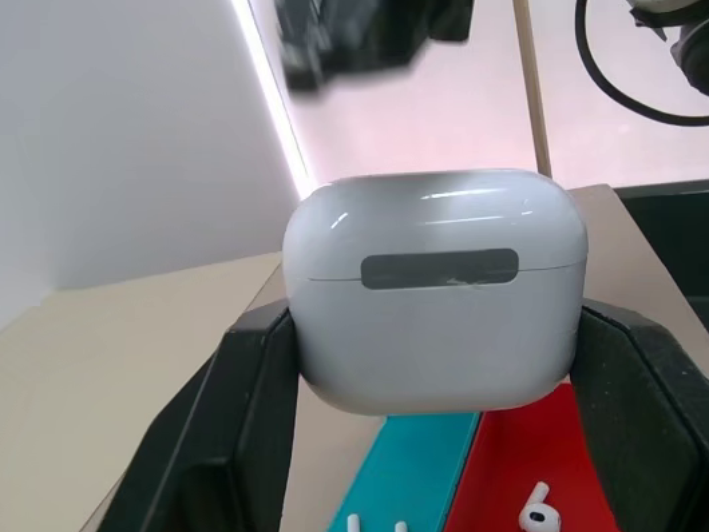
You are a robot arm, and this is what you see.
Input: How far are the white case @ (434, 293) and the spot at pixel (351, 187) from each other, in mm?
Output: 22 millimeters.
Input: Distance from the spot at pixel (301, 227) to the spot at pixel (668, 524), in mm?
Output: 66 millimeters.
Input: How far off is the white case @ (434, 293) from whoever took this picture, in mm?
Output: 85 millimeters.
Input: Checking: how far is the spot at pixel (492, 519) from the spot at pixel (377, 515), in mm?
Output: 57 millimeters.
